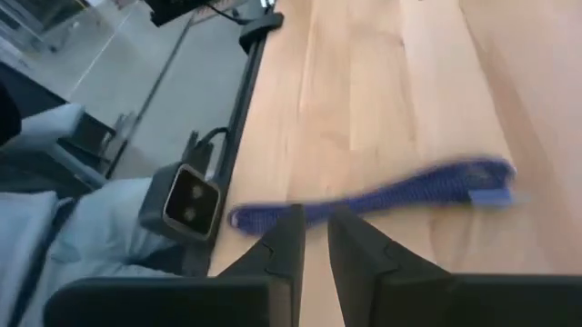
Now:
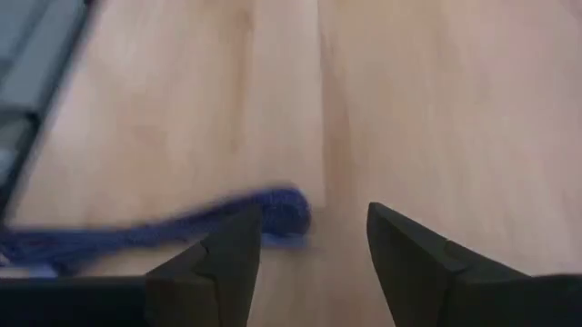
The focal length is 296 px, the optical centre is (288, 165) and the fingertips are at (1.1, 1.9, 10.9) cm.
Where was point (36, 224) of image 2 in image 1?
[247, 202]
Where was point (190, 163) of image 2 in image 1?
[374, 151]
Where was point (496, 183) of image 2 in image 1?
out of view
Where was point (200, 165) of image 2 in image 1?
[384, 152]
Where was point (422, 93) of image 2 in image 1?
out of view
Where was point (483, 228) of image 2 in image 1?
out of view
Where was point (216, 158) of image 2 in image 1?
[398, 145]
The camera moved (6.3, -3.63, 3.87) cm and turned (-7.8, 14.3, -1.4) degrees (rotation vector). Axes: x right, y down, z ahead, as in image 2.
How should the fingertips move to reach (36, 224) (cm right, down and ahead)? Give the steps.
Match in image 1: (247, 202)
Lens distortion: small
Without the rotation = (247, 202) rotated by (7.8, -14.3, 1.4) degrees = (167, 160)
Shift in x = 167 − 36 = 131 px
Pixels from centre = 167 − 288 = -121 px
Depth = (focal length × move right − pixels from centre × move ahead) / shift = (296 × 6.3 − (-121) × 3.87) / 131 = (1864.8 − (-468.27)) / 131 = 2333.07 / 131 = 17.8 cm
Right of the camera ≈ -15.3 cm
Down from the camera ≈ 3.6 cm
Offset = (right, down, depth) − fingertips = (-15.3, 3.6, 17.8) − (1.1, 1.9, 10.9) = (-16.4, 1.7, 6.9) cm
If I closed now, would that point be between the fingertips? no
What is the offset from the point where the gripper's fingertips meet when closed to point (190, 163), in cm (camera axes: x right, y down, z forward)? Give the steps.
Match in image 1: (374, 151)
Lens distortion: small
Without the rotation = (374, 151) rotated by (7.8, -14.3, 1.4) degrees = (299, 112)
Shift in x = 299 − 190 = 109 px
Pixels from centre = 299 − 288 = 11 px
Depth = (focal length × move right − pixels from centre × move ahead) / shift = (296 × 6.3 − 11 × 3.87) / 109 = (1864.8 − 42.57) / 109 = 1822.23 / 109 = 16.7 cm
Right of the camera = (x − centre x) × depth / focal length = (190 − 288) × 16.7 / 296 = -5.5 cm
Down from the camera = (y − centre y) × depth / focal length = (163 − 165) × 16.7 / 296 = -0.1 cm
Offset = (right, down, depth) − fingertips = (-5.5, -0.1, 16.7) − (1.1, 1.9, 10.9) = (-6.6, -2.0, 5.8) cm
If I closed now, would that point be between the fingertips? no
